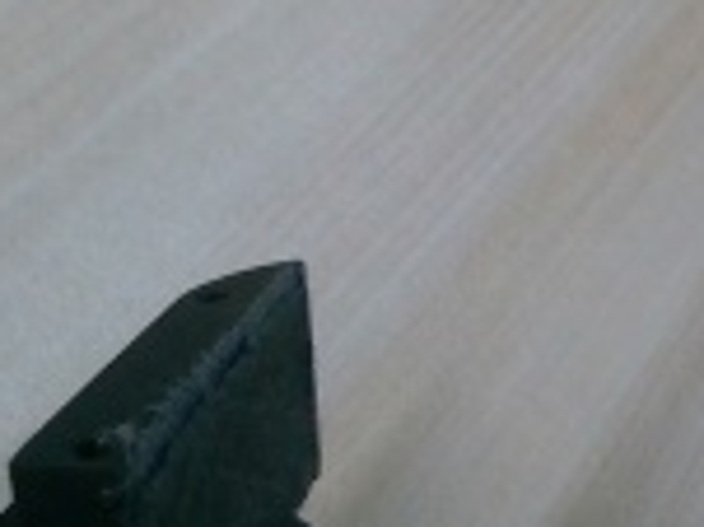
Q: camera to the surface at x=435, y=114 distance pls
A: 15.7 cm
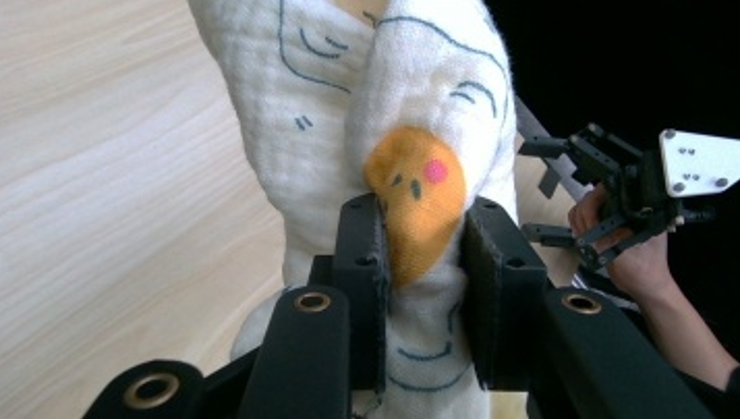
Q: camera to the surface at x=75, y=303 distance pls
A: 25.4 cm
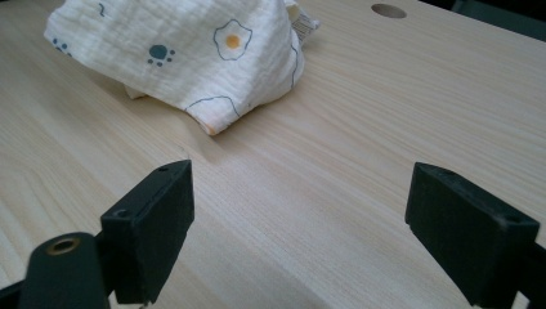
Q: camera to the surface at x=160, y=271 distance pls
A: 7.5 cm
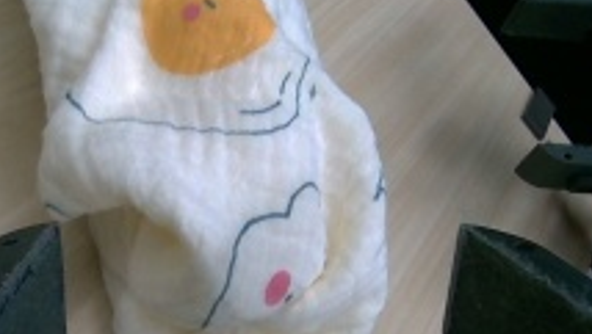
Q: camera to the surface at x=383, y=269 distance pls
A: 16.1 cm
